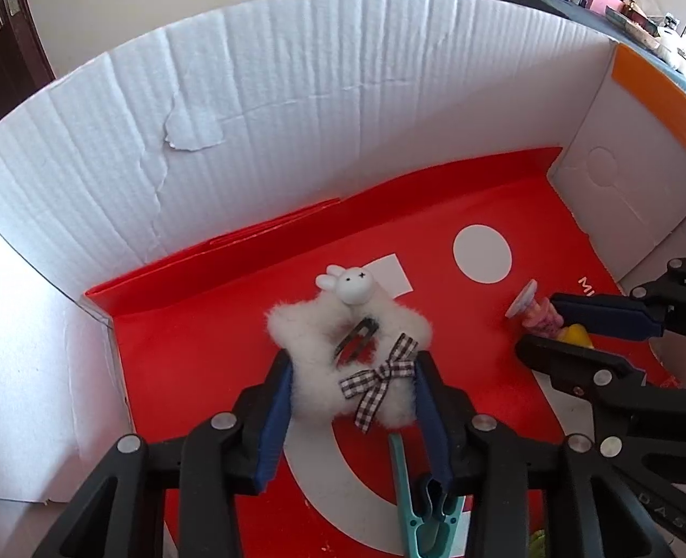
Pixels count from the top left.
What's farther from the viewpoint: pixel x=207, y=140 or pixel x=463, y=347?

pixel x=463, y=347

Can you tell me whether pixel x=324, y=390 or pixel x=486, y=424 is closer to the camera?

pixel x=486, y=424

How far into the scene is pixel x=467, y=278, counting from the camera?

14.7 centimetres

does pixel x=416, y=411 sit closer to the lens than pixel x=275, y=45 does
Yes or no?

no

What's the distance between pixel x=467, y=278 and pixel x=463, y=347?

3.4 centimetres

